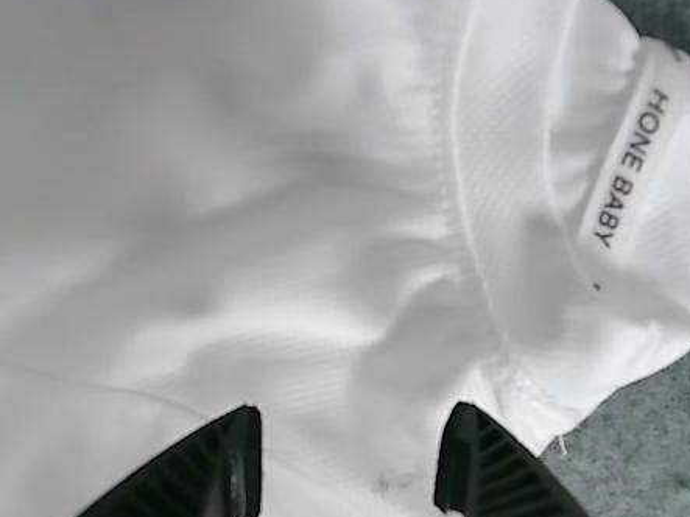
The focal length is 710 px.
the labelled collar at (633, 164) camera range = 5.9 inches
sensor-to-white shirt at (150, 209) distance = 6.0 inches
the surface at (488, 309) observed depth = 6.2 inches
